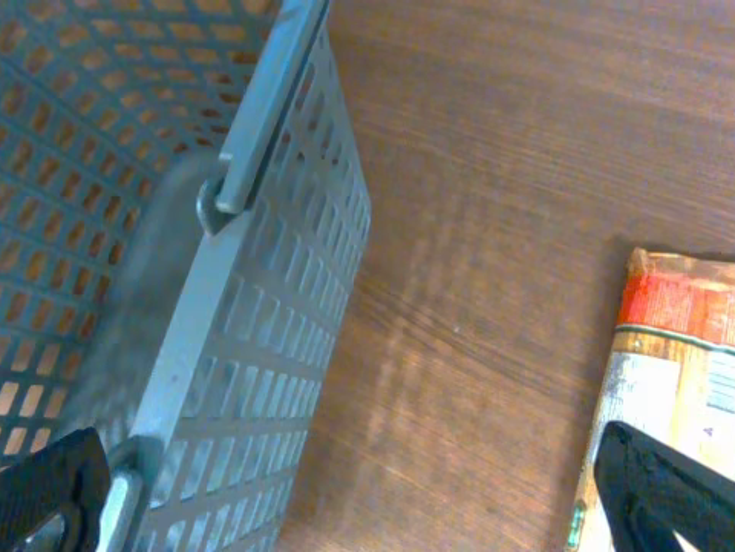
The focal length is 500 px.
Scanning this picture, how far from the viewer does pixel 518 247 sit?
43.0 centimetres

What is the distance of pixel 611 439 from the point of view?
91mm

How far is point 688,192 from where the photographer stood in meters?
0.41

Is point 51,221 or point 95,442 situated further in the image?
point 51,221

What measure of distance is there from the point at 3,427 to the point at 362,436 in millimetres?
286

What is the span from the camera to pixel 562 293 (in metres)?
0.41

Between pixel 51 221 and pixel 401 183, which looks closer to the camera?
pixel 51 221

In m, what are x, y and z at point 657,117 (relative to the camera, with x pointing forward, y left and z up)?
(0.435, -0.252, 0.138)

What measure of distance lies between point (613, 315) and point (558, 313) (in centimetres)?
4.1

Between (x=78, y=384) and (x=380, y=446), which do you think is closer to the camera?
(x=380, y=446)

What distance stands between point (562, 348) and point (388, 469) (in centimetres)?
17.0

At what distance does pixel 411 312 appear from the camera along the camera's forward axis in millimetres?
435

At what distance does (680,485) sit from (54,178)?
0.42m

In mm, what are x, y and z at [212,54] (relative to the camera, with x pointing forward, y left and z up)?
(342, 108, 154)

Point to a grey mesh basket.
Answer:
[48,230]

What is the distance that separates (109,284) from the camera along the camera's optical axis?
45.4 cm

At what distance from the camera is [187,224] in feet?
1.54

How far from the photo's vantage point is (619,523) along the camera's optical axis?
87 mm
